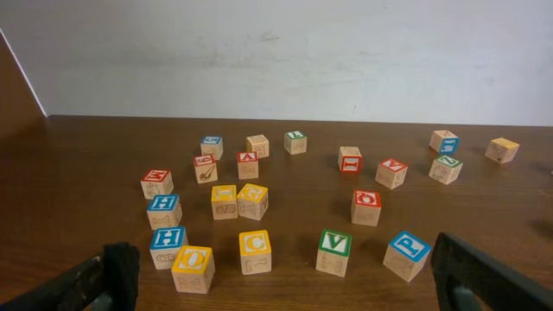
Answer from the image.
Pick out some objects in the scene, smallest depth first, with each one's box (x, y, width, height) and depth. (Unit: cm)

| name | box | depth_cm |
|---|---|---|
| wooden alphabet block | [171, 245, 44, 49] | 25.4 |
| wooden alphabet block | [383, 232, 48, 50] | 26.9 |
| wooden alphabet block | [315, 229, 37, 48] | 27.7 |
| wooden alphabet block | [239, 230, 32, 45] | 27.8 |
| wooden alphabet block | [150, 226, 38, 44] | 27.8 |
| wooden alphabet block | [147, 194, 35, 36] | 31.9 |
| wooden alphabet block | [351, 190, 31, 36] | 33.3 |
| wooden alphabet block | [238, 183, 31, 37] | 33.8 |
| wooden alphabet block | [212, 185, 26, 35] | 34.1 |
| wooden alphabet block | [141, 169, 33, 30] | 36.6 |
| wooden alphabet block | [376, 158, 32, 31] | 40.3 |
| wooden alphabet block | [194, 155, 24, 29] | 40.5 |
| wooden alphabet block | [429, 156, 34, 29] | 41.6 |
| wooden alphabet block | [237, 151, 21, 29] | 41.7 |
| wooden alphabet block | [338, 147, 24, 26] | 43.6 |
| wooden alphabet block | [200, 136, 24, 25] | 45.3 |
| wooden alphabet block | [485, 138, 34, 25] | 46.9 |
| wooden alphabet block | [246, 135, 24, 23] | 46.9 |
| wooden alphabet block | [284, 130, 24, 25] | 48.4 |
| wooden alphabet block | [429, 130, 30, 24] | 49.1 |

